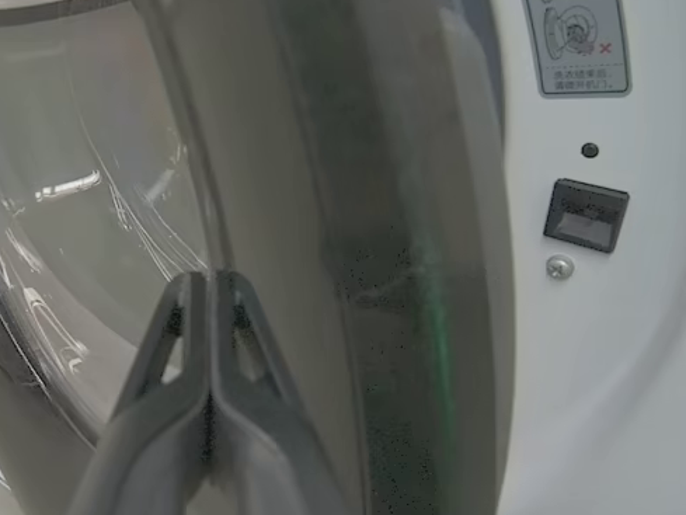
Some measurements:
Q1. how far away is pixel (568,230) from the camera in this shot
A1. 0.259m.

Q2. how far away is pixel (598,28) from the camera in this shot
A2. 0.222m.

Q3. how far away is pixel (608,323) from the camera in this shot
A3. 0.267m.

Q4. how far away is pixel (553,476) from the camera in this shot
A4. 0.304m.

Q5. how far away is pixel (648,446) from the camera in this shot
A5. 0.269m.

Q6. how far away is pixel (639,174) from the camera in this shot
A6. 0.238m.

